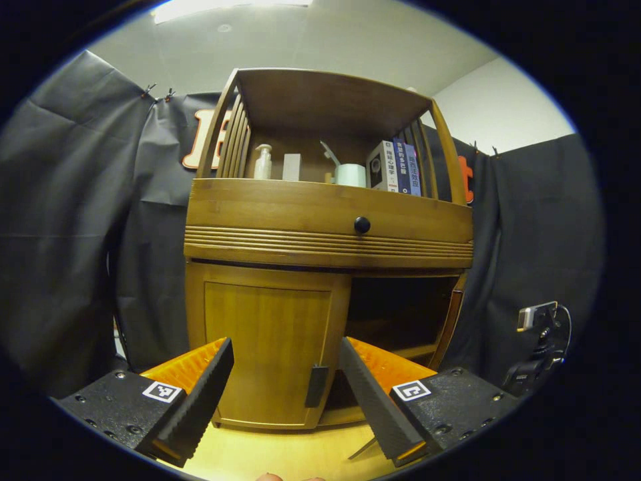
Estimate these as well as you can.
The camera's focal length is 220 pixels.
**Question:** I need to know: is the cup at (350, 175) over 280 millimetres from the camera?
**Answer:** yep

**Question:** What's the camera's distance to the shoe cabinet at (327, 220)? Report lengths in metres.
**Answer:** Depth: 0.311 metres.

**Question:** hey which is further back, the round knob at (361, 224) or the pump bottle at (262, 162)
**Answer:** The pump bottle is the more distant one.

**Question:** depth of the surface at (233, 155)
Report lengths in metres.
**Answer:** About 0.504 metres from the camera.

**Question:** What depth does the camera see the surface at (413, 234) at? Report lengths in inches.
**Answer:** It's 13.0 inches away.

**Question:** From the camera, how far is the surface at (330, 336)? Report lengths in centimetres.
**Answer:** Depth: 32.8 centimetres.

